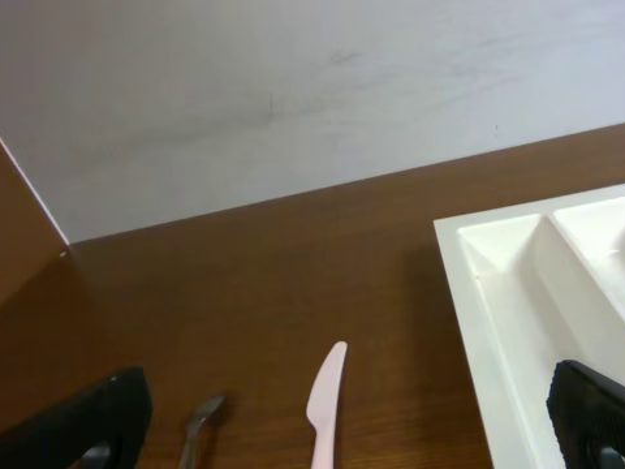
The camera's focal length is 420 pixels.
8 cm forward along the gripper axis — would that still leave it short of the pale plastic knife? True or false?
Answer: true
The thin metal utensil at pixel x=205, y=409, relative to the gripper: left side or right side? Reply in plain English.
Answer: left
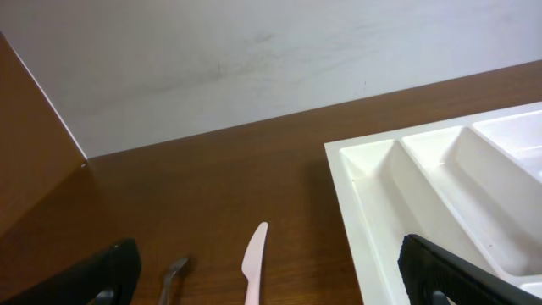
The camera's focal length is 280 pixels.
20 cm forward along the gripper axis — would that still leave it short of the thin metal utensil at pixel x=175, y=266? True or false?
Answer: false
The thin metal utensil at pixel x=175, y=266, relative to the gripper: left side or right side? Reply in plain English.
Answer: left
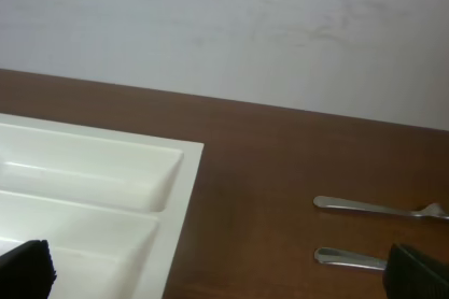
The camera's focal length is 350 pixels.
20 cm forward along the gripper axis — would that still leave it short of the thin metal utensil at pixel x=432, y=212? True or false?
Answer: true
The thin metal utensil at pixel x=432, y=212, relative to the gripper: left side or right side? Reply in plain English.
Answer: right
